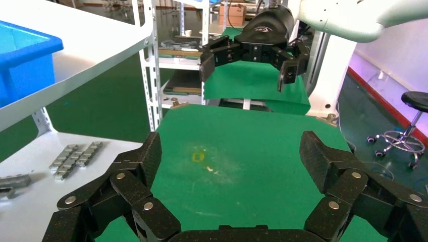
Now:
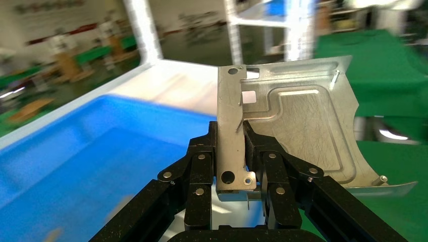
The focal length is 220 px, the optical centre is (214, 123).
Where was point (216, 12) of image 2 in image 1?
out of view
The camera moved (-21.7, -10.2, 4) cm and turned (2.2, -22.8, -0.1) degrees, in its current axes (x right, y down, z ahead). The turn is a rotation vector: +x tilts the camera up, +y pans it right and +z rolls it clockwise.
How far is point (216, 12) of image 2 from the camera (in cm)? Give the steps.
In image 1: out of view, so can't triangulate
Estimated depth ≈ 477.9 cm
